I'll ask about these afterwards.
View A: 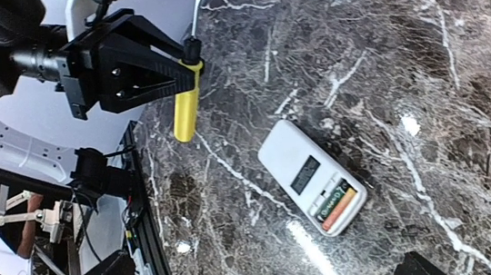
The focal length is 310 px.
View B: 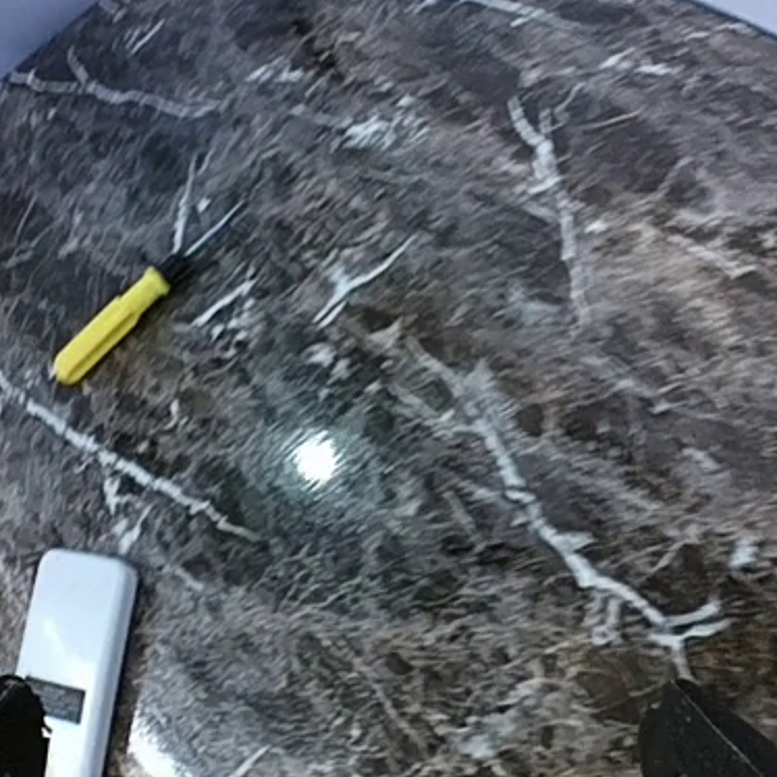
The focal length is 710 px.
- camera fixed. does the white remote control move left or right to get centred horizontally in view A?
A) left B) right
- A)
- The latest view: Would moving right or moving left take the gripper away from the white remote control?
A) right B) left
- A)
